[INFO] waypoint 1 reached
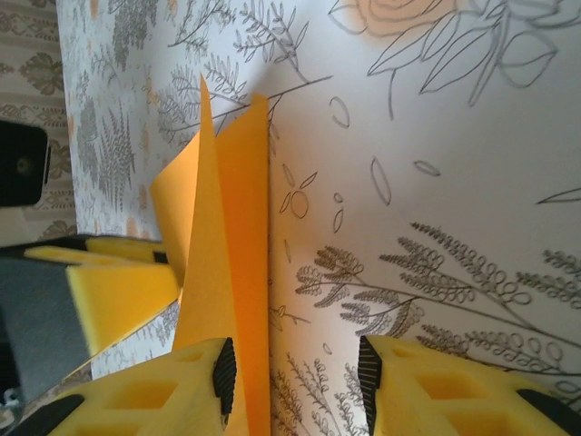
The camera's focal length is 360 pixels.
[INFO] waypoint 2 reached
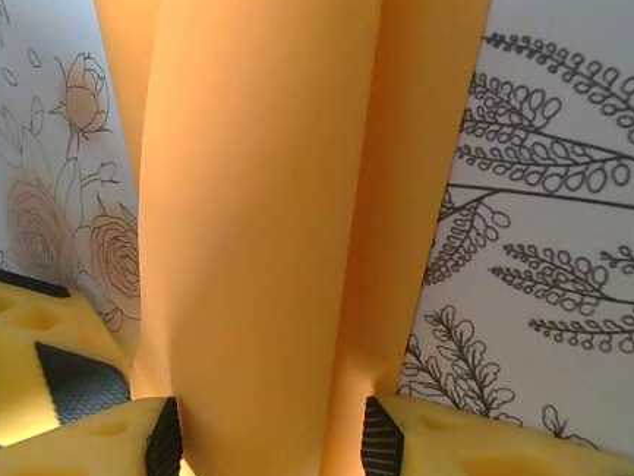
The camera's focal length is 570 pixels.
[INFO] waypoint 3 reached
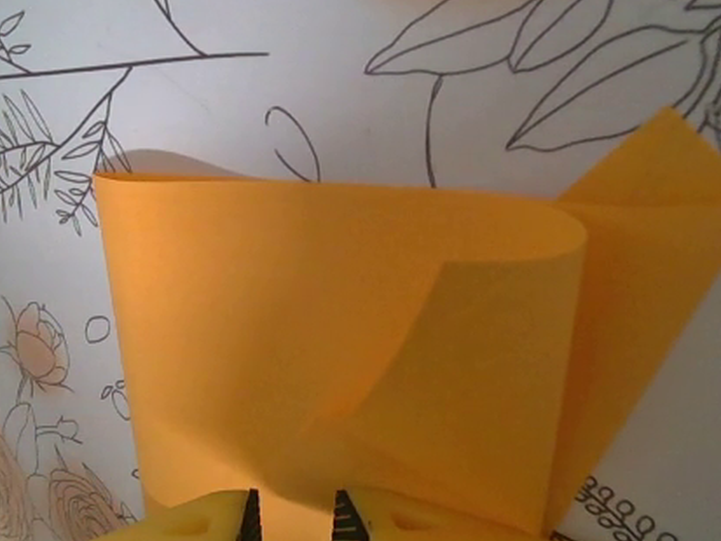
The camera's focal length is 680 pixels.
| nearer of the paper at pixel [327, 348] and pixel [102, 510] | The paper at pixel [327, 348] |
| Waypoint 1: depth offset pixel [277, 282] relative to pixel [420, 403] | 7.7 cm |
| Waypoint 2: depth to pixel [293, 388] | 9.0 cm |
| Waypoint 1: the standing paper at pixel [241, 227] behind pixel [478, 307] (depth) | 5.4 cm |
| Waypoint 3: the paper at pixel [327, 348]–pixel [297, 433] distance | 1.5 cm |
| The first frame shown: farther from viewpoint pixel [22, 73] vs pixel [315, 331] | Pixel [22, 73] |
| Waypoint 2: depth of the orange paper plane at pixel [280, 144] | 7.6 cm |
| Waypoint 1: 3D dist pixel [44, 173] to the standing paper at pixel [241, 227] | 13.2 cm |
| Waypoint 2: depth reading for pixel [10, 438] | 12.8 cm |
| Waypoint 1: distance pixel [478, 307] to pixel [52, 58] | 74.7 cm |
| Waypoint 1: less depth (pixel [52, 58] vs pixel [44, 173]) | Pixel [44, 173] |
